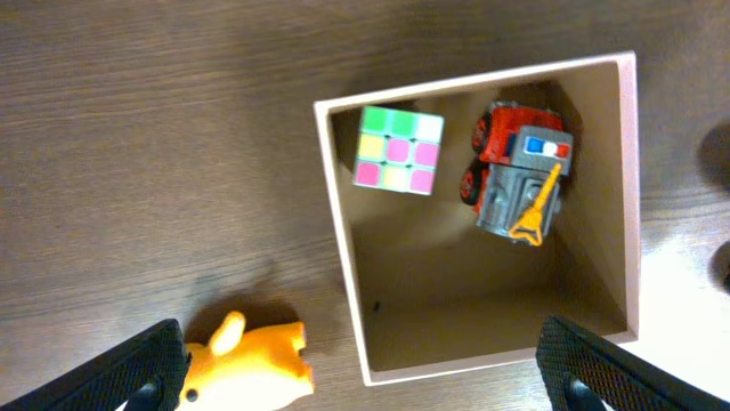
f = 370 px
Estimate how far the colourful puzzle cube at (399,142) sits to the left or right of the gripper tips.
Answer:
0.023m right
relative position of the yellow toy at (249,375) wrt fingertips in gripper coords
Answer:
0.094m left; 0.178m down; 0.134m forward
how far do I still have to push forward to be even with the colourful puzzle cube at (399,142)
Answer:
Around 0.184m
